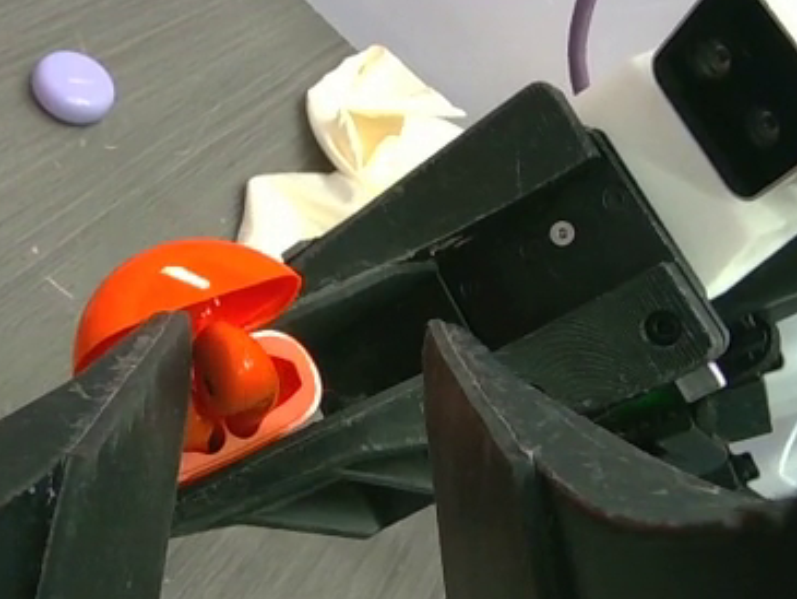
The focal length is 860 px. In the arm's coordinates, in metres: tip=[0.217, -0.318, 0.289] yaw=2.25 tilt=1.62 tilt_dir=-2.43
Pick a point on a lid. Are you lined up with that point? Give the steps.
Lid: at (210, 280)
Where the gripper would land, going straight down: (267, 369)
Error right in the image ≈ -0.017 m
Error up in the image ≈ 0.010 m
Image right, in the arm's axes = (cos(yaw), sin(yaw)) = (cos(2.25), sin(2.25)) = (-0.628, 0.778)
Image up, in the arm's axes = (-sin(yaw), cos(yaw)) = (-0.778, -0.628)
Move = error right × image right + error up × image up = -0.017 × (-0.628, 0.778) + 0.010 × (-0.778, -0.628) = (0.003, -0.020) m
New position = tip + move = (0.217, -0.318) + (0.003, -0.020) = (0.220, -0.338) m
Distance to move = √(0.003² + (-0.020)²) = 0.02022 m
Lined up (within 0.02 m)? 0.02022 ≥ 0.02, so no
